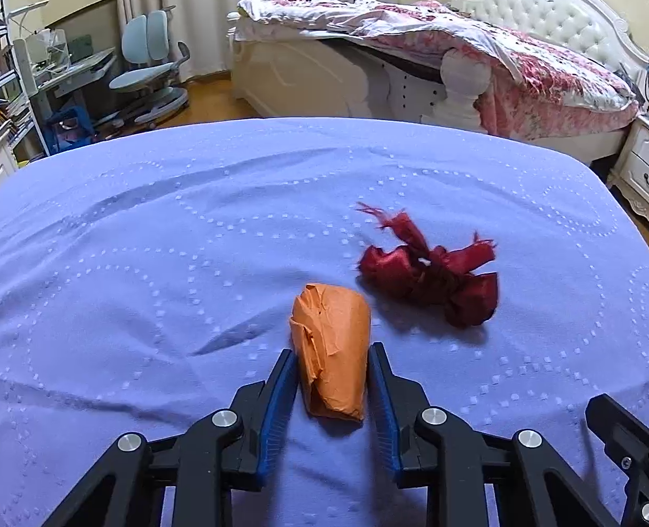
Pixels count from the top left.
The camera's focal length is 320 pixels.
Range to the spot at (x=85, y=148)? 11.4 inches.
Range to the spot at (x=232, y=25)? 59.3 inches.
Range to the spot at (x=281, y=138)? 10.0 inches.
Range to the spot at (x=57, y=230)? 7.3 inches.
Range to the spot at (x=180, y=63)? 66.4 inches.
